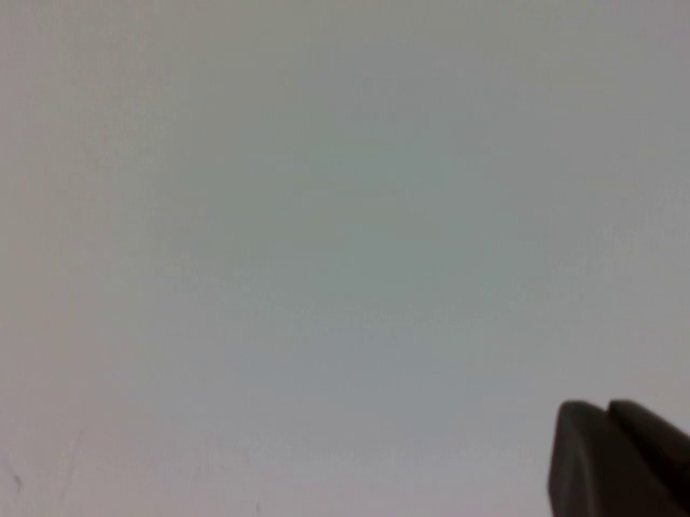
distance from camera to pixel x=203, y=92?
A) 8.7 inches B) 18.6 inches
=> B) 18.6 inches
distance from camera to pixel x=180, y=344?
A) 6.0 inches B) 3.2 inches C) 11.2 inches D) 21.0 inches
=> D) 21.0 inches
distance pixel x=203, y=92 and pixel x=370, y=237
A) 2.3 inches B) 1.4 inches C) 3.9 inches D) 6.4 inches
=> D) 6.4 inches
distance from pixel x=180, y=344 to pixel x=60, y=246?
A) 20.8 inches B) 2.2 inches C) 9.8 inches D) 4.7 inches
=> D) 4.7 inches
Can you tell how far pixel x=616, y=116 is from the camera?
A) 10.7 inches B) 18.7 inches
=> B) 18.7 inches
Distance of pixel x=370, y=237 from the lens?
A) 42.0 inches B) 28.8 inches C) 19.7 inches D) 13.5 inches
=> C) 19.7 inches
